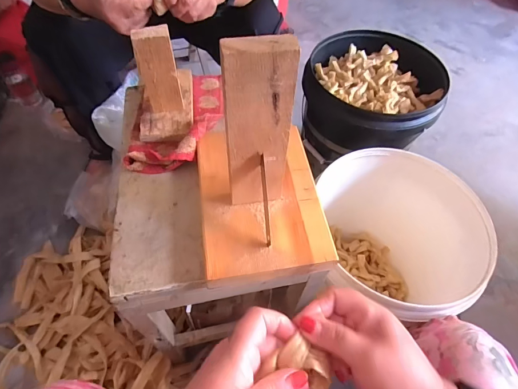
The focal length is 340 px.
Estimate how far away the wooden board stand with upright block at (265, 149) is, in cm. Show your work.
Opposite edges: (231, 38), (271, 271)
Actual span ≈ 23.0 cm
Span in pixels = √((271 − 231)² + (271 − 38)²) = 236 px
Distance from the camera = focal length × actual span ÷ span in pixels = 340 × 23.0 ÷ 236 = 33.1 cm
